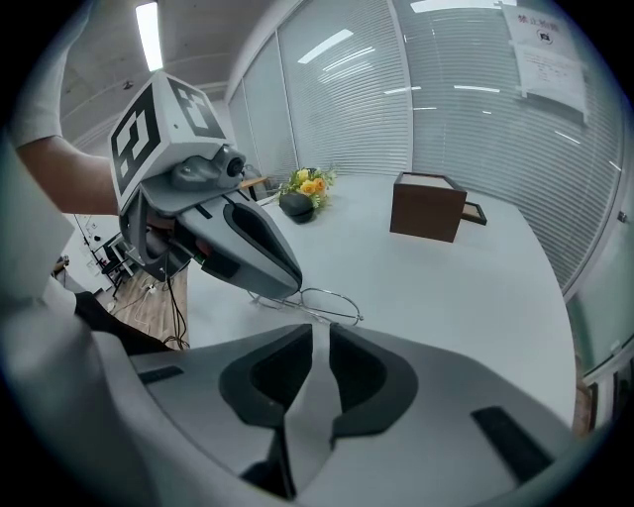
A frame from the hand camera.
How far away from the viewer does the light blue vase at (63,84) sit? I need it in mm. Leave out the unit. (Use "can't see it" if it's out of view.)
can't see it
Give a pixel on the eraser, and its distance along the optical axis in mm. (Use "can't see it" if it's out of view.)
can't see it
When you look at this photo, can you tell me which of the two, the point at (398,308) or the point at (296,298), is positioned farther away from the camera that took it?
point at (296,298)
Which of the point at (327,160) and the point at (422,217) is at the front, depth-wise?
point at (422,217)
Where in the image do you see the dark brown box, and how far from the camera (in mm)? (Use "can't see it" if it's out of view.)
(429,208), 221 mm
